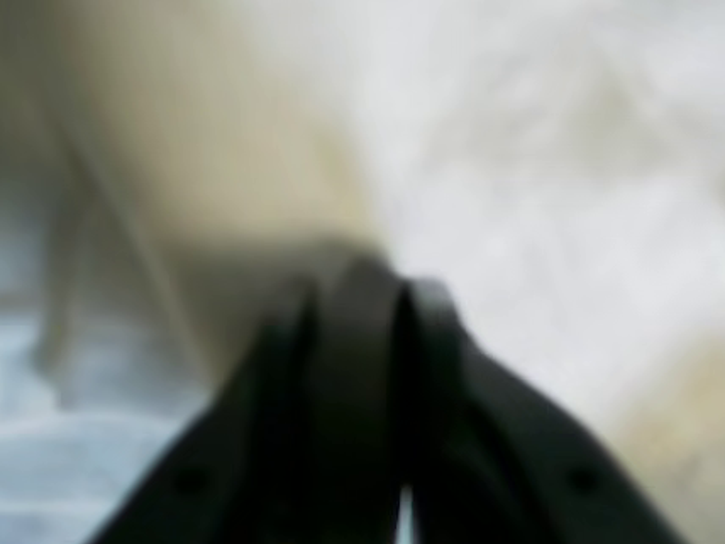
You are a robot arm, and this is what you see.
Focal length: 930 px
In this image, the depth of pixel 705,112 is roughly thirteen centimetres.
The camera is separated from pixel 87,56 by twelve centimetres.
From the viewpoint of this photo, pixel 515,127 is thirteen centimetres away.
